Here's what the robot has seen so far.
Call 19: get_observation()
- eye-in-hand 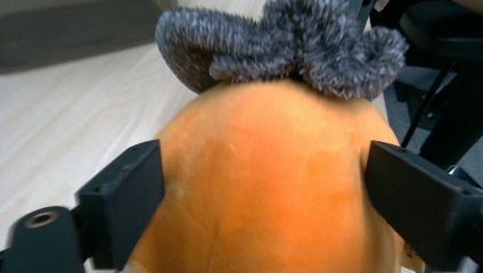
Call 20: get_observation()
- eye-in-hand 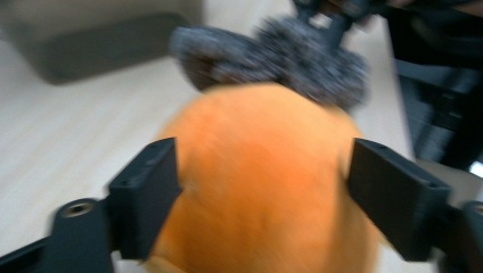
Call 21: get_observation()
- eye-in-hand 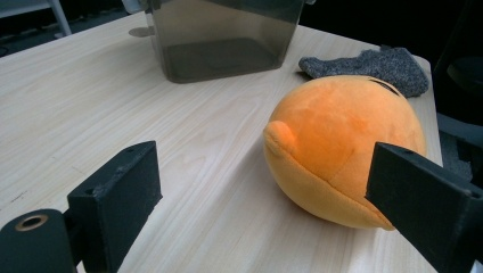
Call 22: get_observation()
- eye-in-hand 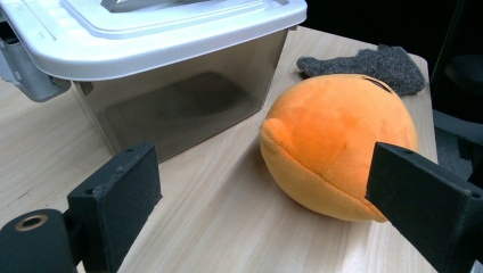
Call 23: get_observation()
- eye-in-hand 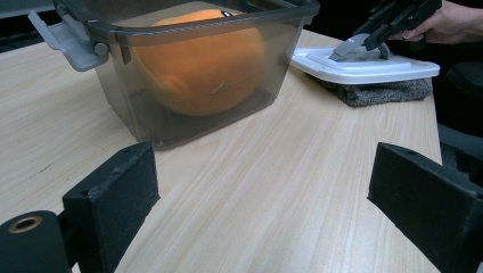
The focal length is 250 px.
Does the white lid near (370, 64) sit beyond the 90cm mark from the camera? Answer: no
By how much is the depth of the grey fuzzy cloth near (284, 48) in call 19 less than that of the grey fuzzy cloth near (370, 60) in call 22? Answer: 29.3cm
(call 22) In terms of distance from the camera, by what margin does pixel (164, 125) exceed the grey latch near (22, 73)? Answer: 6.9cm
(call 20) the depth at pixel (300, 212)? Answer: 8.9cm
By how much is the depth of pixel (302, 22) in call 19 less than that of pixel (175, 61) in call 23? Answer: 10.5cm
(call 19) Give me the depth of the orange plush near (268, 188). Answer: 8.3cm
